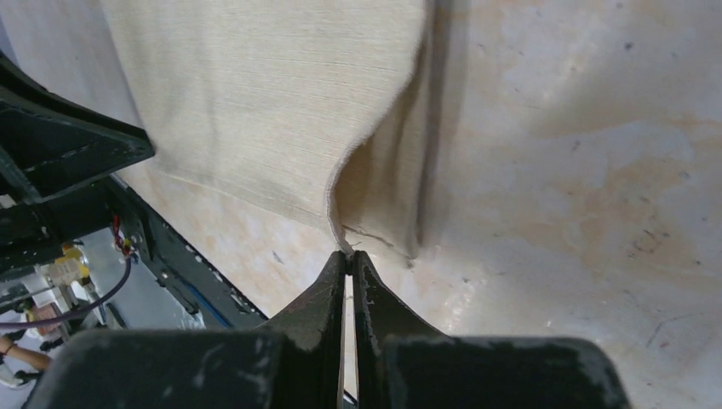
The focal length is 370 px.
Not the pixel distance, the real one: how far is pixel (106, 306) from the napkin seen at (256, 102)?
about 82.9 centimeters
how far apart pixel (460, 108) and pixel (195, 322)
about 41.3 centimeters
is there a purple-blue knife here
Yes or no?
no
